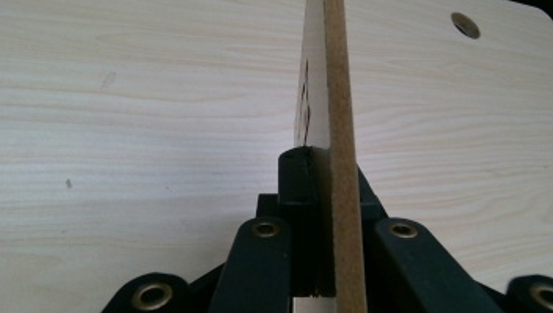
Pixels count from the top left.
Comparing the point at (x=223, y=250) and the point at (x=470, y=92), the more distant object is the point at (x=470, y=92).
Comparing the point at (x=357, y=107) with the point at (x=150, y=197), the nearer to the camera is the point at (x=150, y=197).
In camera coordinates, the point at (x=434, y=112) has a depth of 35.6 cm.
The distance from the camera to the point at (x=511, y=257) is 29.8 cm.
